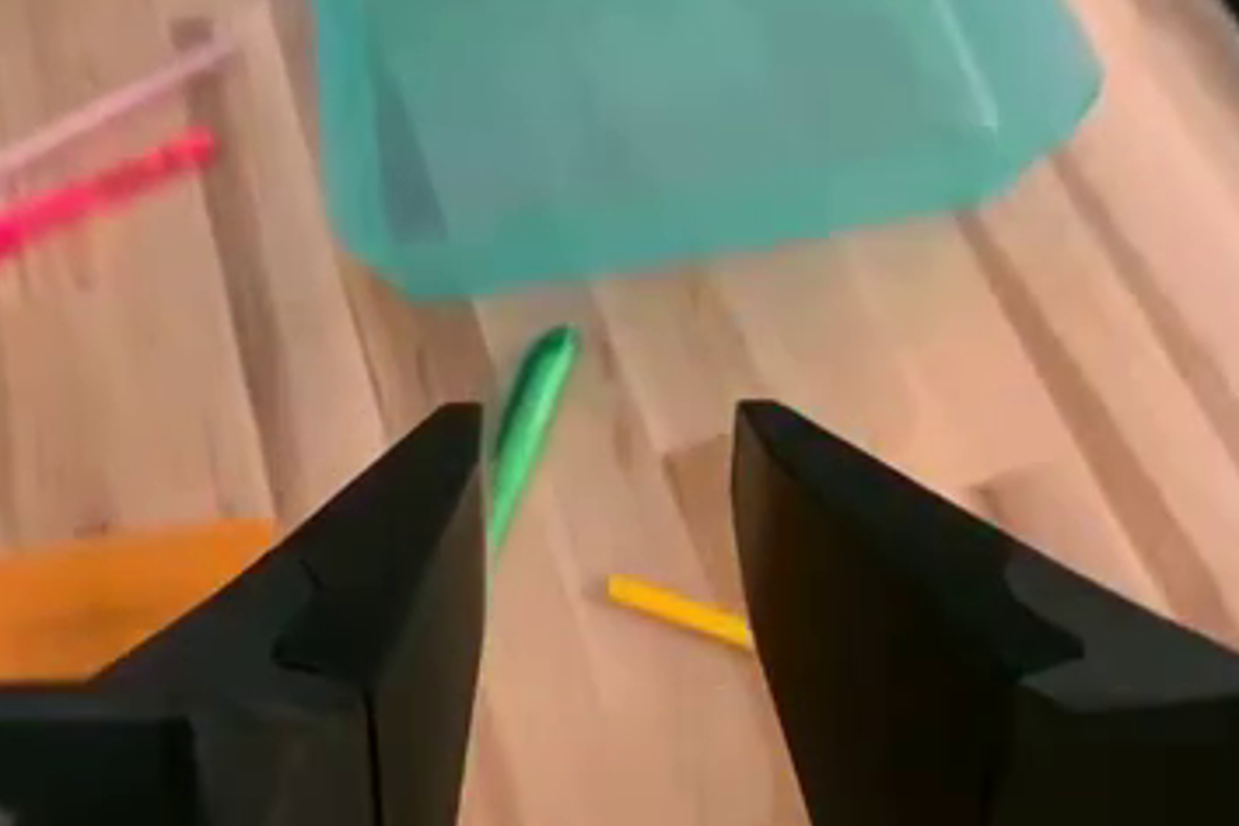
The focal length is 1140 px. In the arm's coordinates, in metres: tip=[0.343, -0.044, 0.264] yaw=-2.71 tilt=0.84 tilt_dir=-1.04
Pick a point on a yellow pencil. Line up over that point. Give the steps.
Yellow pencil: pixel (638, 596)
Going straight down, the gripper lands at: (648, 720)
Offset right in the picture ≈ -0.001 m
Offset up in the picture ≈ 0.038 m
Picture right, in the arm's axes = (cos(yaw), sin(yaw)) = (cos(-2.71), sin(-2.71)) = (-0.908, -0.418)
Picture up, in the arm's axes = (-sin(yaw), cos(yaw)) = (0.418, -0.908)
Move = offset right * picture right + offset up * picture up = -0.001 * (-0.908, -0.418) + 0.038 * (0.418, -0.908) = (0.017, -0.034) m
New position = tip + move = (0.343, -0.044) + (0.017, -0.034) = (0.360, -0.078) m
Length of the move = sqrt(0.017^2 + (-0.034)^2) = 0.038 m
Already lined up (within 0.02 m)? 0.038 >= 0.02, so no
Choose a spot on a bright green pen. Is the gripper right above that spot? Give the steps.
Bright green pen: pixel (519, 442)
Going straight down, the gripper lands at: (648, 720)
Offset right in the picture ≈ -0.040 m
Offset up in the picture ≈ 0.089 m
Picture right, in the arm's axes = (cos(yaw), sin(yaw)) = (cos(-2.71), sin(-2.71)) = (-0.908, -0.418)
Picture up, in the arm's axes = (-sin(yaw), cos(yaw)) = (0.418, -0.908)
Move = offset right * picture right + offset up * picture up = -0.040 * (-0.908, -0.418) + 0.089 * (0.418, -0.908) = (0.074, -0.064) m
New position = tip + move = (0.343, -0.044) + (0.074, -0.064) = (0.417, -0.108) m
Length of the move = sqrt(0.074^2 + (-0.064)^2) = 0.098 m
Lined up (within 0.02 m)? 0.098 >= 0.02, so no
